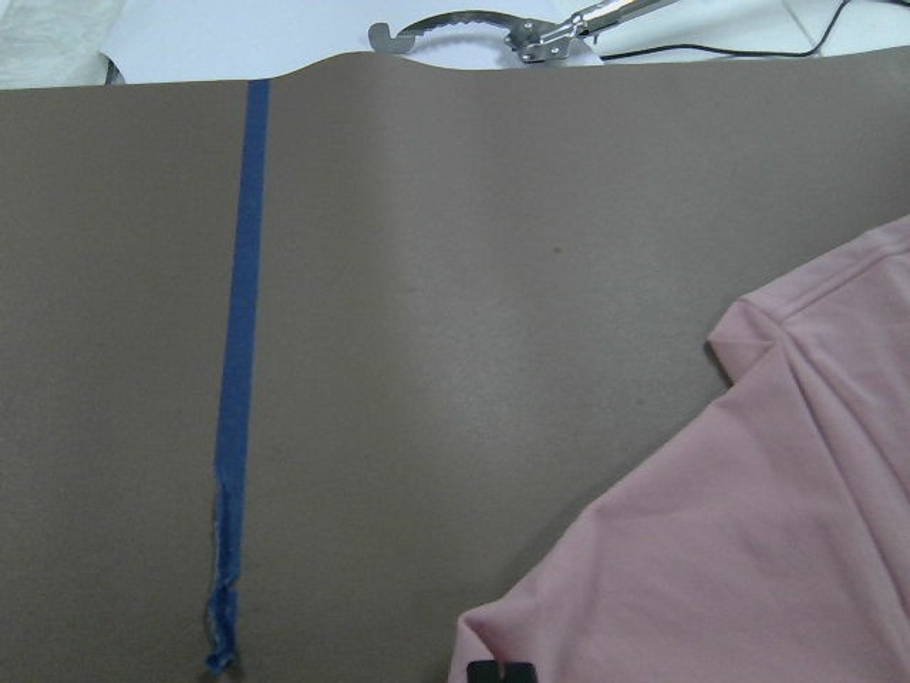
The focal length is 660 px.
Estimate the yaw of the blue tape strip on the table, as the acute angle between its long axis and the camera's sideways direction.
84 degrees.
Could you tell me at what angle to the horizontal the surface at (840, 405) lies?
3 degrees.
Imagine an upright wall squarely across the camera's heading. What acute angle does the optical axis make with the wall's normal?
57 degrees.
